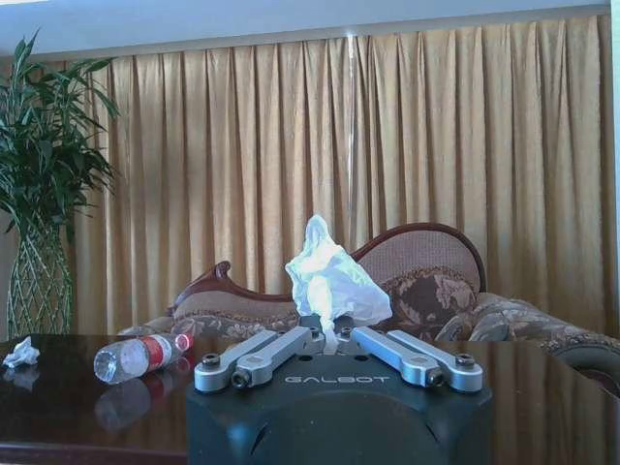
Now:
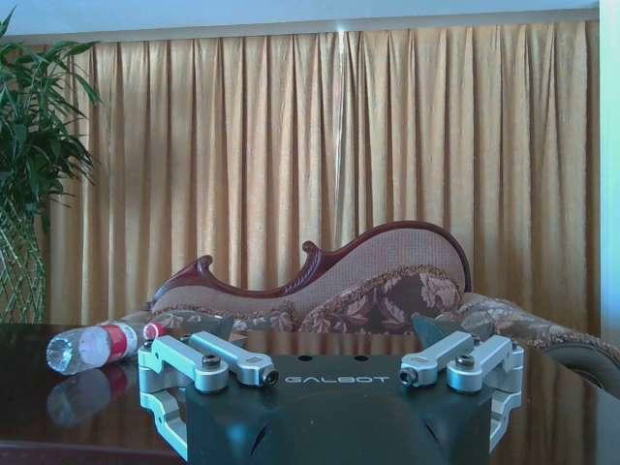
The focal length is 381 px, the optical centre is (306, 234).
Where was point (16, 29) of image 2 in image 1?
[38, 49]
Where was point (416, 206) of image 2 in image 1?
[429, 208]
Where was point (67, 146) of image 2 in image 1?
[89, 159]
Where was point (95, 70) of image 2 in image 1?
[112, 84]
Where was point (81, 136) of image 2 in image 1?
[102, 148]
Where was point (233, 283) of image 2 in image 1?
[251, 287]
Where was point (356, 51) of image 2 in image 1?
[366, 55]
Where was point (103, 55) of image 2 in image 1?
[119, 69]
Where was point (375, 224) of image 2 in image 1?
[389, 226]
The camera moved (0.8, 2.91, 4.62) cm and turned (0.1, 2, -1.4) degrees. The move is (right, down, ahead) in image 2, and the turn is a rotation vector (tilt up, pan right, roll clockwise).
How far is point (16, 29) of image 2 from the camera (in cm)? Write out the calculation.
In image 1: (38, 49)
Lens distortion: small
With the camera's turn undone = (38, 49) rotated by (-0.1, -2, 1.4) degrees = (23, 38)
Disparity in y = 38 − 29 = 9 px, too small to triangulate
Estimated depth ≈ 239.7 cm
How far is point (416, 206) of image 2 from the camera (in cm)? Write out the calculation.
In image 1: (429, 208)
Lens distortion: small
With the camera's turn undone = (429, 208) rotated by (-0.1, -2, 1.4) degrees = (415, 212)
Disparity in y = 212 − 206 = 6 px, too small to triangulate
Estimated depth ≈ 249.9 cm
